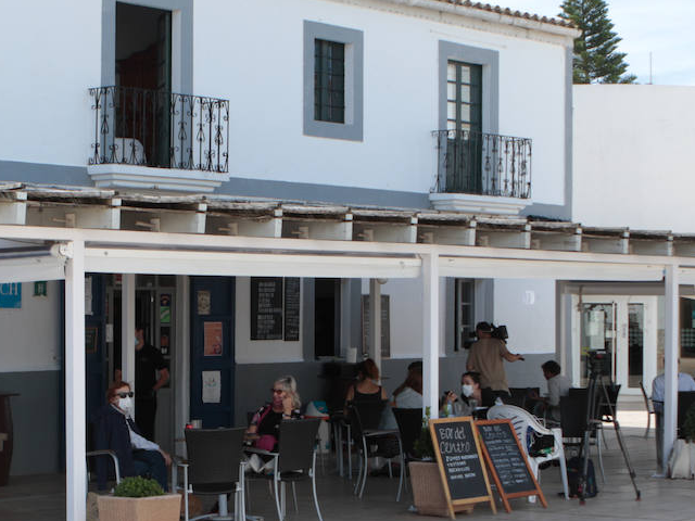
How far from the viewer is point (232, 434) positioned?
995 cm

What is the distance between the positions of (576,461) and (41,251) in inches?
227

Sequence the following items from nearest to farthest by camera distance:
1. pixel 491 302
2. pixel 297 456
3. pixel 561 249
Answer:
pixel 297 456, pixel 561 249, pixel 491 302

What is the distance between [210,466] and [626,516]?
3.60m

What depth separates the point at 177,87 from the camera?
16.0 meters

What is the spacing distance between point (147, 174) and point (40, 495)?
151 inches

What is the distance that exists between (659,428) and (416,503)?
13.2 feet

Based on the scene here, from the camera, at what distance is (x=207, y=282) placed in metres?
16.4

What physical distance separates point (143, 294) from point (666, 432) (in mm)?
5792

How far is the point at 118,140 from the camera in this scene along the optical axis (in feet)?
50.6

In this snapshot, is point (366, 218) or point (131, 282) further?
point (131, 282)

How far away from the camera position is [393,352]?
1897 centimetres

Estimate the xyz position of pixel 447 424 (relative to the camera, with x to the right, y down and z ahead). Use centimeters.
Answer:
(79, 130, 1157)

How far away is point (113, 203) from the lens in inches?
348

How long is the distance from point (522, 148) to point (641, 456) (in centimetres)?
518

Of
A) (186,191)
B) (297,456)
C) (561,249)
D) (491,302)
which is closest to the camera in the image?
(297,456)

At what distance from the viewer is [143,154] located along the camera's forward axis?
15.8 m

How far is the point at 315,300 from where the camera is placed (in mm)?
17964

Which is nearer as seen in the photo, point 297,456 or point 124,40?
point 297,456

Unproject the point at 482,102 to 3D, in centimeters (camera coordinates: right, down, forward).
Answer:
(181, -213, 1999)

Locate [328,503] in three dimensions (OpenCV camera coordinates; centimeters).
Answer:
(-16, 208, 1244)

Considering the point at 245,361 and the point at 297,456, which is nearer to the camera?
the point at 297,456

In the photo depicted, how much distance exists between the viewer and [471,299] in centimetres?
2010
